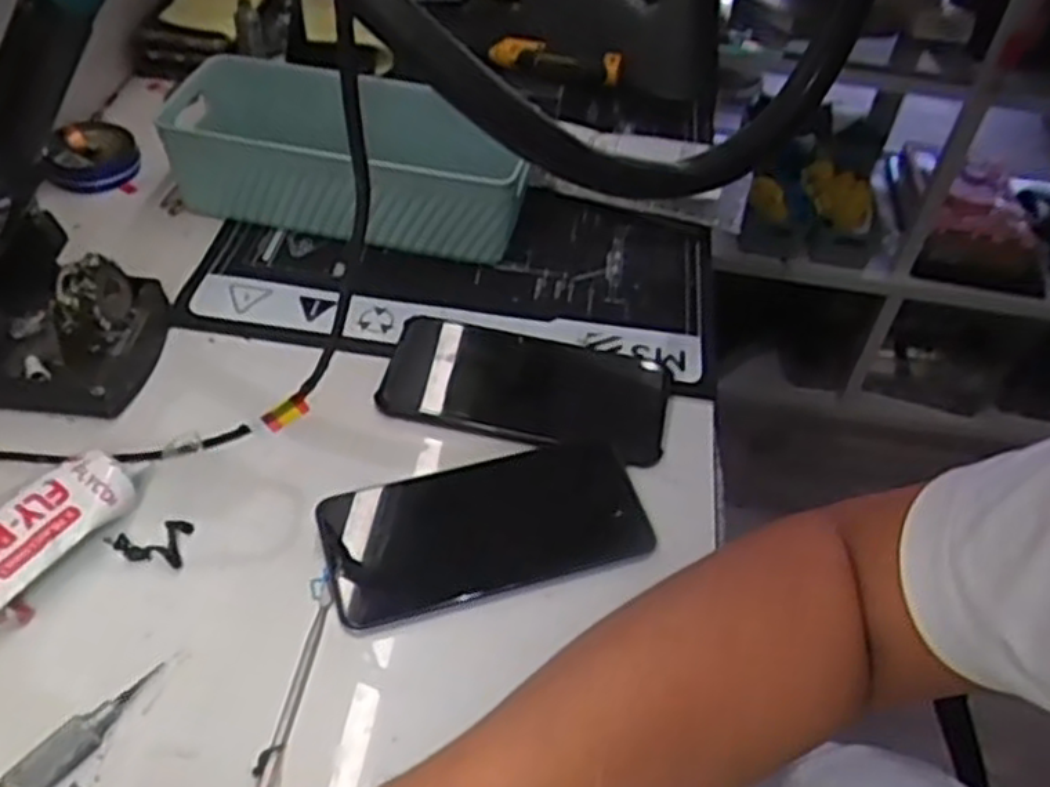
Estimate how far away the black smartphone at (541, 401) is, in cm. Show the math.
Edges: (389, 362), (664, 418)
Real span parallel to the image plane ≈ 16.6 cm
Apparent span = √((664 − 389)² + (418 − 362)²) = 281 px
Focal length ≈ 920 px
Depth = focal length × real span / apparent span = 920 × 16.6 / 281 = 54.3 cm
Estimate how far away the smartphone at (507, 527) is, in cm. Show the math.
Edges: (326, 574), (636, 491)
Real span parallel to the image plane ≈ 16.4 cm
Apparent span = √((636 − 326)² + (574 − 491)²) = 321 px
Depth = focal length × real span / apparent span = 920 × 16.4 / 321 = 47.0 cm
